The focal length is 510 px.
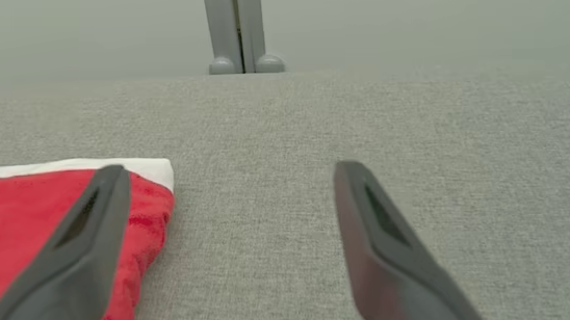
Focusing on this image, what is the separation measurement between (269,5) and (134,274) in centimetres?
51.7

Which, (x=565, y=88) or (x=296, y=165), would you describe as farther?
(x=565, y=88)

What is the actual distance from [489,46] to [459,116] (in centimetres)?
38.7

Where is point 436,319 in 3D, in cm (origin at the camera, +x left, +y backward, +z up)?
(-2.1, -7.6, -2.2)

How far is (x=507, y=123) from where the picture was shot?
13.04 inches

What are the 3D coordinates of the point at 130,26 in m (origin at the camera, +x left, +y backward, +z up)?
(0.219, -0.704, 0.191)

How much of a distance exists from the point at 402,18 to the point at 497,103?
1.134 ft

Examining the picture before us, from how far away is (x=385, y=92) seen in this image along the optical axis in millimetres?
374

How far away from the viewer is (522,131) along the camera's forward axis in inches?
12.71

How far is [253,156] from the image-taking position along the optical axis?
1.035 ft

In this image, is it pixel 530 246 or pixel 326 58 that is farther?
pixel 326 58

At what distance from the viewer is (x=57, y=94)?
41.6 centimetres

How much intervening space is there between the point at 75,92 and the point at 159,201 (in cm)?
21.7

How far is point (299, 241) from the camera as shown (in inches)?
10.17

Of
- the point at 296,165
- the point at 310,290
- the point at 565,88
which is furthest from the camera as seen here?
the point at 565,88

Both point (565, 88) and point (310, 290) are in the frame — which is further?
point (565, 88)

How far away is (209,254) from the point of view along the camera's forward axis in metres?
0.254

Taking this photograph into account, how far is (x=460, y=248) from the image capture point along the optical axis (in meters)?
0.252

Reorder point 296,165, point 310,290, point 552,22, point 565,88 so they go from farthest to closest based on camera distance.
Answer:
point 552,22
point 565,88
point 296,165
point 310,290

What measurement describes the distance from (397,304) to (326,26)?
0.634 meters

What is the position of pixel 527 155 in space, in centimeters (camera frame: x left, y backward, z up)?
(-13.2, -30.4, 0.3)

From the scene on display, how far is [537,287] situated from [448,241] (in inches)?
1.55

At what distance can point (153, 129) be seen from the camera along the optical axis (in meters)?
0.350
